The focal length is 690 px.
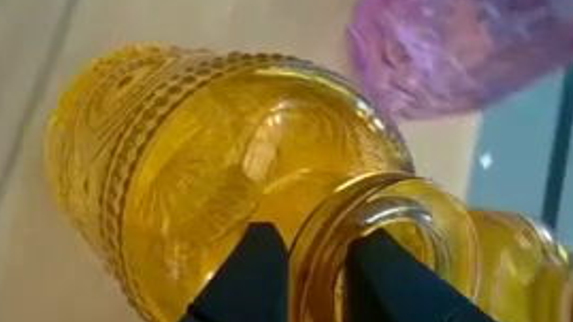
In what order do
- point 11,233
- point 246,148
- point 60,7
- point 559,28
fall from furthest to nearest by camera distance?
point 60,7
point 559,28
point 11,233
point 246,148

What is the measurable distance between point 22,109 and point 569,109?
6.317 feet

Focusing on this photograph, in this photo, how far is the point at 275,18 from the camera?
27.6 cm

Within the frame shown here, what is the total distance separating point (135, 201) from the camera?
0.128 m

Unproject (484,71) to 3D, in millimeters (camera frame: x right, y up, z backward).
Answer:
(75, 34, -266)

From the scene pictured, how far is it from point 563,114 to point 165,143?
2.053 metres

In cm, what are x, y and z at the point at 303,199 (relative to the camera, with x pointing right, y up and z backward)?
(0.3, -0.6, -11.9)

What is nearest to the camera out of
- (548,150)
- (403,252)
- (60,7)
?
(403,252)

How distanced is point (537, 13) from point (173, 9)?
129mm

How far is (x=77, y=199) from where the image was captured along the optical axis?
0.161 metres

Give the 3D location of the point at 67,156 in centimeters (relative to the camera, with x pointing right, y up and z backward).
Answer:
(-5.6, 0.1, -17.4)

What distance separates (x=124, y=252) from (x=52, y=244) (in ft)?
0.337

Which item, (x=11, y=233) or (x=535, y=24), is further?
(x=535, y=24)

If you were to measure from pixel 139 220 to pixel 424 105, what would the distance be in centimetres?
18.7

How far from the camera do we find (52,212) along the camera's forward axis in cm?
22.2

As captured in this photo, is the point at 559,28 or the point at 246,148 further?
the point at 559,28

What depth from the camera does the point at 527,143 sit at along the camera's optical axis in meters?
1.917

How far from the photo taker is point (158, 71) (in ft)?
0.484

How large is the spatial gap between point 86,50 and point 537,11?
0.157 meters

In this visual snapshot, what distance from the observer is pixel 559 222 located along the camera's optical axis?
196.9 centimetres

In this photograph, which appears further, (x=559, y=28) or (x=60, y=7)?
(x=60, y=7)

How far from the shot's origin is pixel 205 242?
0.398 ft

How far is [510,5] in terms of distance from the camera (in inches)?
9.77
